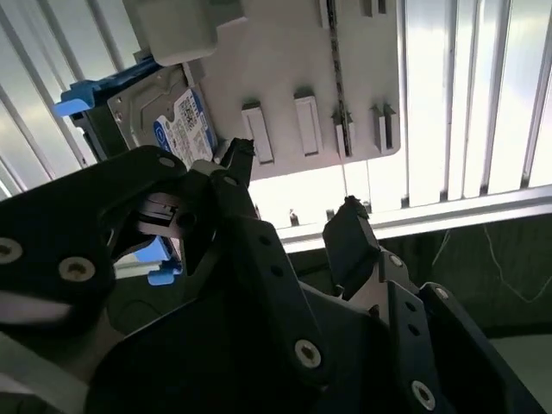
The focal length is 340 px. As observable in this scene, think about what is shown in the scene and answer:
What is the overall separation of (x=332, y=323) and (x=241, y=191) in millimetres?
50

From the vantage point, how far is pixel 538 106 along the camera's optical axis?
30.4 cm

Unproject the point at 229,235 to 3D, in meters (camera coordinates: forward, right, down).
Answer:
(0.089, -0.012, 0.008)

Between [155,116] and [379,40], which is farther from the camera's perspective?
[379,40]

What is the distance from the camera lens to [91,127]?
16.6 centimetres

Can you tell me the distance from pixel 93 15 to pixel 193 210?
26.4 cm

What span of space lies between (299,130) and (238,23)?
10.2cm

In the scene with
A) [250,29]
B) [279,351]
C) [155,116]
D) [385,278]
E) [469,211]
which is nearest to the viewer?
[279,351]

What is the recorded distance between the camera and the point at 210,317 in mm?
72

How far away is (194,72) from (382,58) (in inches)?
6.05

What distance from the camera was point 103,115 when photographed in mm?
162

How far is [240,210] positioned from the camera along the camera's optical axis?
0.334 feet

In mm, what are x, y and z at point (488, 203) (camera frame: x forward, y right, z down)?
(360, 227, -2)

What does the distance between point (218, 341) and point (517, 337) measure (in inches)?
83.52

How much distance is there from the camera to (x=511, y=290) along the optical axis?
5.018ft

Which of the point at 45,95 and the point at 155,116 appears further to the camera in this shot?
the point at 45,95

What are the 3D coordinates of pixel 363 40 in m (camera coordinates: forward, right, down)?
(0.274, 0.072, -0.133)

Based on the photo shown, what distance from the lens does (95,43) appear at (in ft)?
0.942

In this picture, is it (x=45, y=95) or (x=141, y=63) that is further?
(x=45, y=95)

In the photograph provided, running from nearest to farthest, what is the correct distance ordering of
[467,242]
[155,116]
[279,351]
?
[279,351] < [155,116] < [467,242]

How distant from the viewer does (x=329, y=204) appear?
0.368 m

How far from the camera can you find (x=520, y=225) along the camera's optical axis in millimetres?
1351

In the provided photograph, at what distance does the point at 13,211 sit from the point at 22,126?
336mm
